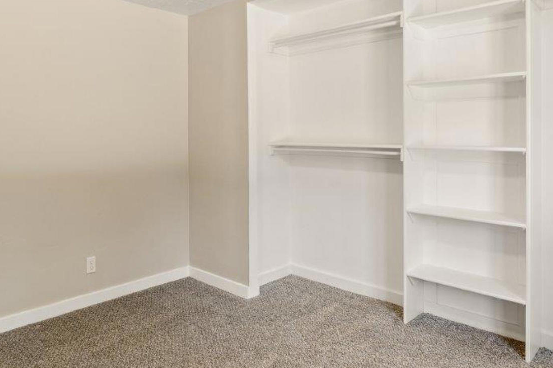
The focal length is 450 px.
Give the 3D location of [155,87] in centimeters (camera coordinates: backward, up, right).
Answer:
(-357, 80, -100)

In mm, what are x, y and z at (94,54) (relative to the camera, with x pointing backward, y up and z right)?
(-3103, 949, -1339)

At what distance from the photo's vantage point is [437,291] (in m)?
3.28

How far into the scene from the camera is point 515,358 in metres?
2.76

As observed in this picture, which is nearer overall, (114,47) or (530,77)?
(530,77)

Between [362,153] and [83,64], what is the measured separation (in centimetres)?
210

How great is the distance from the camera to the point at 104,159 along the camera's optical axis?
10.7 feet

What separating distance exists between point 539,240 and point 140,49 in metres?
2.91

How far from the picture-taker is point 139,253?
360 cm

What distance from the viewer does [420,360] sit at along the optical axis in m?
2.71

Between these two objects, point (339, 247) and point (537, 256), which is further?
point (339, 247)

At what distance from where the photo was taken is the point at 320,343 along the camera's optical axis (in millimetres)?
2854

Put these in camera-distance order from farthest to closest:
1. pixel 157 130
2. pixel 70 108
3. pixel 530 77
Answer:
pixel 157 130
pixel 70 108
pixel 530 77

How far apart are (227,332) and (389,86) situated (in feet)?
6.57

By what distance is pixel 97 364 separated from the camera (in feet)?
8.07

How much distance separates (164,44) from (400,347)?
273 cm

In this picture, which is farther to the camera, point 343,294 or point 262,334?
point 343,294

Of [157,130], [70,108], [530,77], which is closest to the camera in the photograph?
[530,77]

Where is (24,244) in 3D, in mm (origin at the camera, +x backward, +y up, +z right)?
(-2855, -398, -1654)

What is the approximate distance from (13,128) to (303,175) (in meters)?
2.25

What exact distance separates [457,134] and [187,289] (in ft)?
7.43

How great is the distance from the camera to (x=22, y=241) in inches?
112

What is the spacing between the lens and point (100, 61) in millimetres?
3143
